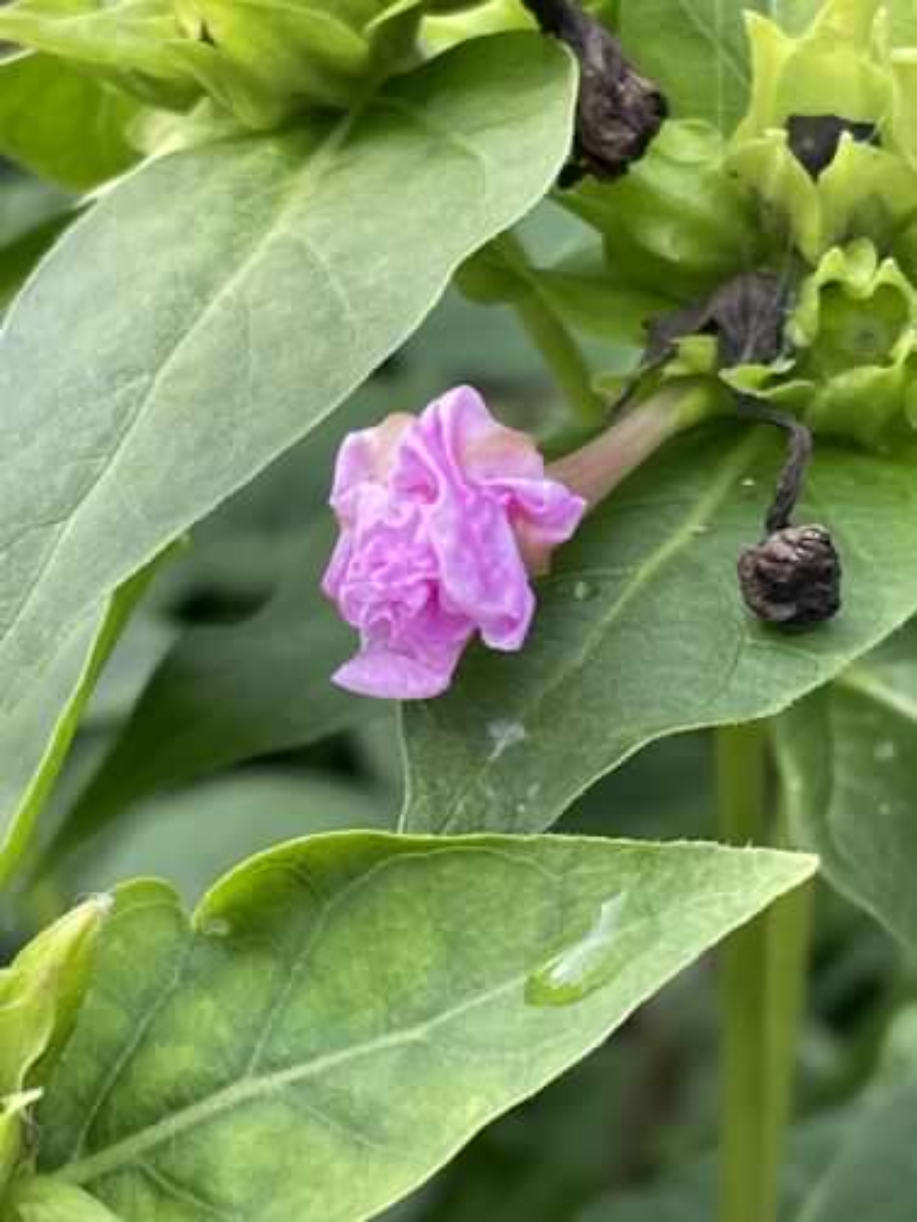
| object width the dried seed pod at 787,549 | 0.8 cm. |
| the pink flower at 440,541 grip opening | 2.0 cm. |
| the dried seed pod at 787,549 long side | 2.0 cm. |
| object length the water droplet at 581,961 | 1.1 cm. |
| required jaw opening for the water droplet at 581,961 | 0.4 cm. |
| viewer distance to the water droplet at 581,961 | 34.2 cm. |
